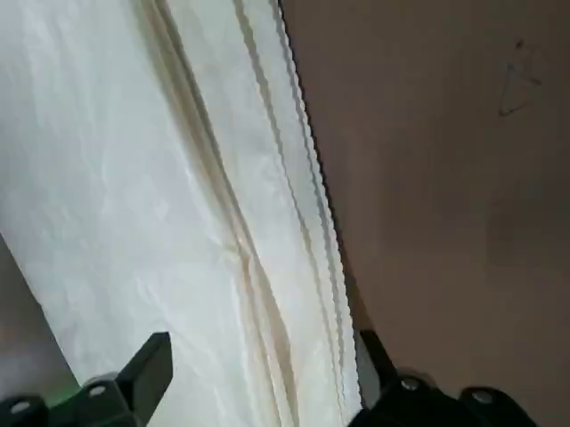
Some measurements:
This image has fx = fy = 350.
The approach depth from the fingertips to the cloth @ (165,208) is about 0.118 m.
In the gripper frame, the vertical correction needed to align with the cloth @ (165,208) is 0.046 m up.
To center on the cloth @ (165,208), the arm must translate left.
